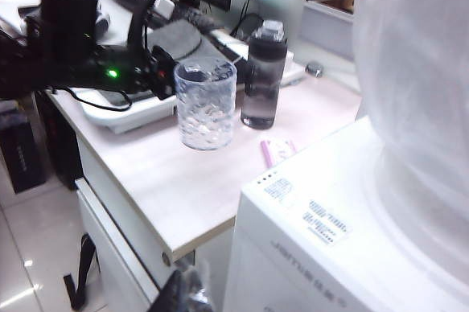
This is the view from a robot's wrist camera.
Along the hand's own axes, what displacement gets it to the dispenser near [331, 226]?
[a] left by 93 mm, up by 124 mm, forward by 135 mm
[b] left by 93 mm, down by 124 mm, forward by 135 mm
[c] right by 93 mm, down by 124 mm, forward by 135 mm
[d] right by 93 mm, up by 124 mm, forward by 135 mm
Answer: c
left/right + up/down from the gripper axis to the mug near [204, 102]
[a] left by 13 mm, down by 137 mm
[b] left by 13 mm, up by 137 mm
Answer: a
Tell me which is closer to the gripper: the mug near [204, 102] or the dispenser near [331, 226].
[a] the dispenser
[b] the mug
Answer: a
